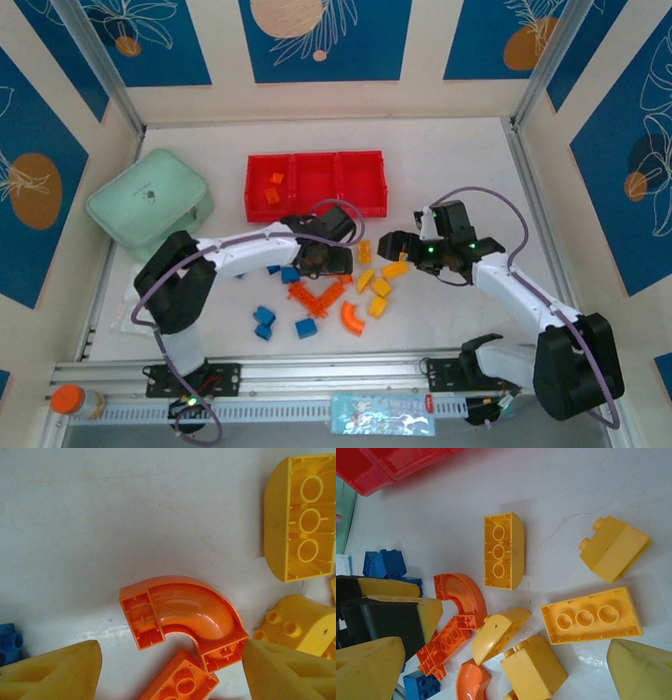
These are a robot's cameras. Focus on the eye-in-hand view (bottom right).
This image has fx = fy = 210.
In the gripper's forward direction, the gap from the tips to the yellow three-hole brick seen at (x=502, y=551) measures 10.3 cm.
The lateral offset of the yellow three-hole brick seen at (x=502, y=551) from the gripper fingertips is 0.3 cm to the left.
